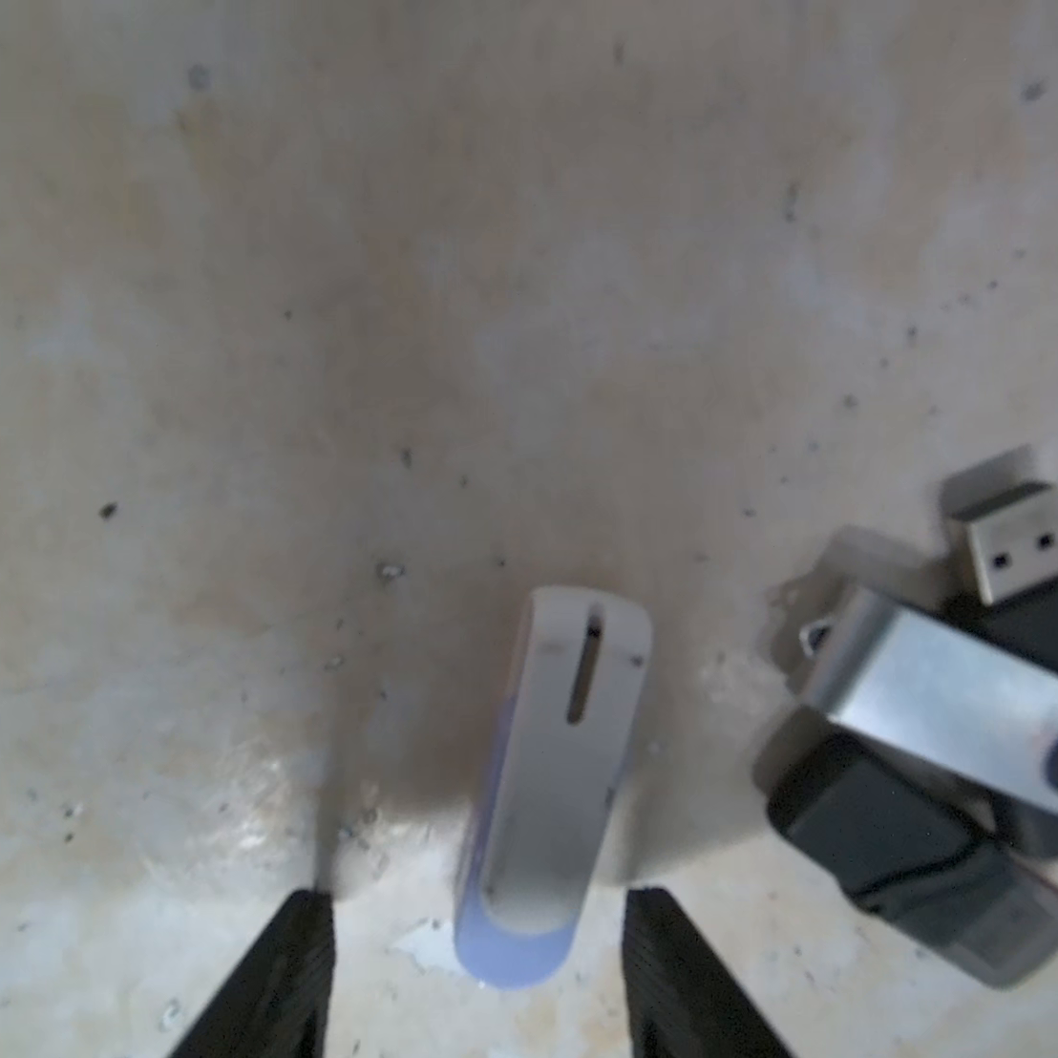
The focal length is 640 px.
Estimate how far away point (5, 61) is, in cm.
6.9
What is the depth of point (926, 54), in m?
0.073
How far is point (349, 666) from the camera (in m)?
0.091
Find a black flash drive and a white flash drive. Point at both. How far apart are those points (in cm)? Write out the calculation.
Black flash drive: at (916, 861), depth ≈ 9.6 cm
White flash drive: at (584, 634), depth ≈ 8.8 cm
Gap across the image ≈ 6.0 cm
Depth gap = 9.6 − 8.8 = 0.8 cm
Straight-line distance = √(gap across the image² + depth gap²) = √(6.0² + 0.8²) = 6.1 cm
